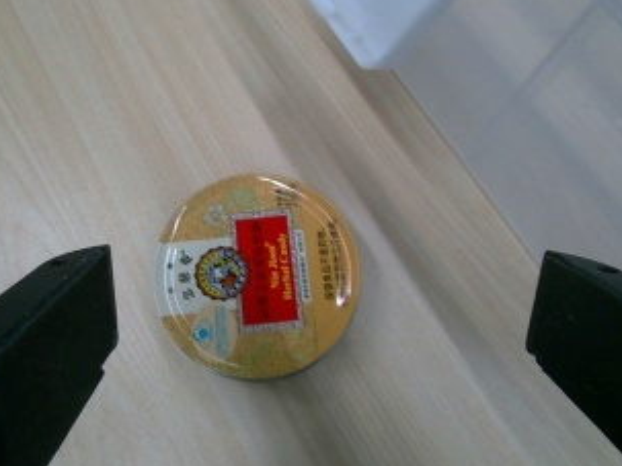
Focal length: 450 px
(1) Find any box. Give the pixel, then the depth in m.
Solution: 559,115, 0.20 m
(2) Point to the small round tin.
Solution: 257,274
